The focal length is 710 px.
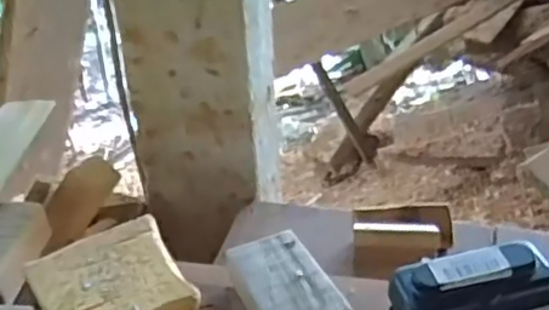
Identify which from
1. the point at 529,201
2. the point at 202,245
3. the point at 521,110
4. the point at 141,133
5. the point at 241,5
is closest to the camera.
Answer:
the point at 241,5

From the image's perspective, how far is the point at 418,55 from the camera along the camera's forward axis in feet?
8.104

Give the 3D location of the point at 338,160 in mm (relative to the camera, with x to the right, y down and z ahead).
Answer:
(225, 19, 2476)

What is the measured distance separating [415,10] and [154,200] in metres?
1.264

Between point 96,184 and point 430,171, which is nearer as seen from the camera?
point 96,184

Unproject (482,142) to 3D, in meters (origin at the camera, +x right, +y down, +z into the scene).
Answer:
(0.609, -0.037, 2.061)

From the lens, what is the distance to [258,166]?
0.858 metres

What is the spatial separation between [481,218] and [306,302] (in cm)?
149.8

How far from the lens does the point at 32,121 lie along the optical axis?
78.6cm

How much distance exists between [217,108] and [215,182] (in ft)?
0.359

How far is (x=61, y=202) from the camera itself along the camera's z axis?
2.372 ft

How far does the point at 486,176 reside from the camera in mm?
2044

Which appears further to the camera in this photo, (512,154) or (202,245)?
(512,154)

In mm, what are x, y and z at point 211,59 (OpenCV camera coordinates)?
(-68, -102, 765)

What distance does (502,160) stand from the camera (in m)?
2.018

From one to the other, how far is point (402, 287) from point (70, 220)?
404mm

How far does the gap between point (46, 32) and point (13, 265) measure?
1.334ft

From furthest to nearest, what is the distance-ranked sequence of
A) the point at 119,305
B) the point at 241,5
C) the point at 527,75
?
the point at 527,75
the point at 241,5
the point at 119,305

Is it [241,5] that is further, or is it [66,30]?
[66,30]

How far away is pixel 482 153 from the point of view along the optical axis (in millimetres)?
2022

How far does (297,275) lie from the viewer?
0.562 metres

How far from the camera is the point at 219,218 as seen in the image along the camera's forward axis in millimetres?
910

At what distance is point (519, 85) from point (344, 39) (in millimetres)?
760
